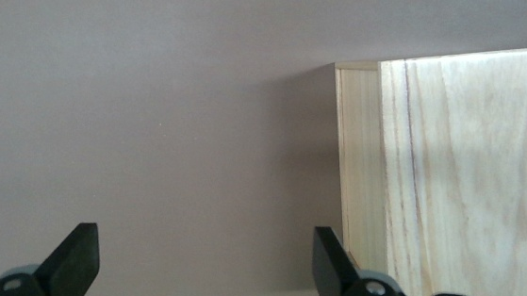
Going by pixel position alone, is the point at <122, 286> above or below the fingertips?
Below.
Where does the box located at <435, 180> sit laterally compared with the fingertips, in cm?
Right by 25.2cm.
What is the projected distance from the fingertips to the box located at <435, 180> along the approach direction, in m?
About 0.259m.
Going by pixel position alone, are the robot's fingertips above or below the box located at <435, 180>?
Below.
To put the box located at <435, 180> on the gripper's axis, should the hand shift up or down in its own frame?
Down.
